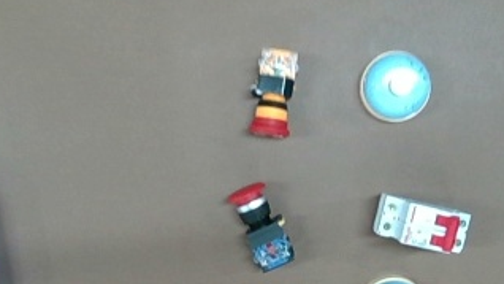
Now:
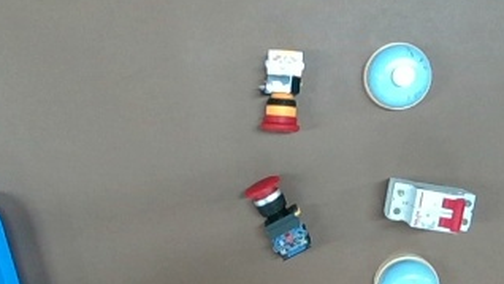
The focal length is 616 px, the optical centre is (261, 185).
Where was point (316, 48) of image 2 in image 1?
[312, 52]
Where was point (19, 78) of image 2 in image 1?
[1, 62]
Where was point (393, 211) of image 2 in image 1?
[383, 227]
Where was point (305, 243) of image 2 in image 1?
[287, 255]
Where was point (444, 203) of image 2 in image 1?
[437, 220]
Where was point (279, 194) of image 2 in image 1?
[264, 201]
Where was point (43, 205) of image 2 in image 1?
[14, 197]
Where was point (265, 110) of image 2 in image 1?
[255, 112]
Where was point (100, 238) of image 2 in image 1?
[71, 237]
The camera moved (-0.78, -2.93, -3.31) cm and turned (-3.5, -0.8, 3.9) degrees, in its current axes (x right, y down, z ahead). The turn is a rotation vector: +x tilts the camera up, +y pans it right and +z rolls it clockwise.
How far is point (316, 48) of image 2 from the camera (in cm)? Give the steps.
In image 1: (312, 52)
Lens distortion: small
Without the rotation = (312, 52) rotated by (3.5, 0.8, -3.9) degrees = (311, 8)
Shift in y = 8 - 48 = -40 px
Pixels from centre = 8 - 185 = -177 px
Depth = (focal length * move down - pixels from centre * move ahead) / shift = (616 * (-2.93) - (-177) * (-3.31)) / (-40) = (-1804.88 - 585.87) / (-40) = -2390.75 / (-40) = 59.8 cm
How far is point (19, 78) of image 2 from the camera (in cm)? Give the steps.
In image 1: (1, 62)
Lens distortion: small
Without the rotation = (1, 62) rotated by (3.5, 0.8, -3.9) degrees = (-1, 41)
Shift in y = 41 - 78 = -37 px
Pixels from centre = 41 - 185 = -144 px
Depth = (focal length * move down - pixels from centre * move ahead) / shift = (616 * (-2.93) - (-144) * (-3.31)) / (-37) = (-1804.88 - 476.64) / (-37) = -2281.52 / (-37) = 61.7 cm
